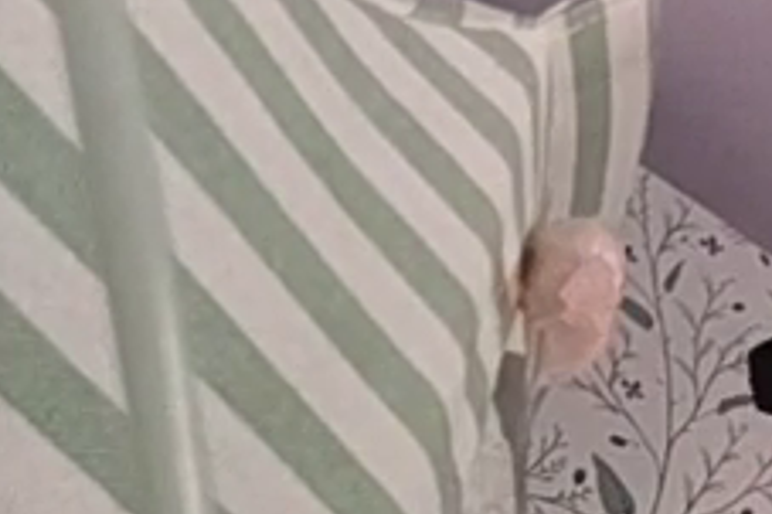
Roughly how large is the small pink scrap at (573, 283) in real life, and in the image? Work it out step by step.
Actual span ≈ 2.5 cm
Edges: (573, 219), (573, 372)
Span in the image = 372 − 219 = 153 px
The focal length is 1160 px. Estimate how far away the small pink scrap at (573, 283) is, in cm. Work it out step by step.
Distance = focal length × actual span / span in the image = 1160 × 2.5 / 153 = 19.0 cm
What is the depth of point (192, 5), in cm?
12.3
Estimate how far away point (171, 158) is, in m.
0.115
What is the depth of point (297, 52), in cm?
13.8
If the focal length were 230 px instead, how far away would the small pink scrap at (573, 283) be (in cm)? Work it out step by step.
Distance = focal length × actual span / span in the image = 230 × 2.5 / 153 = 3.8 cm
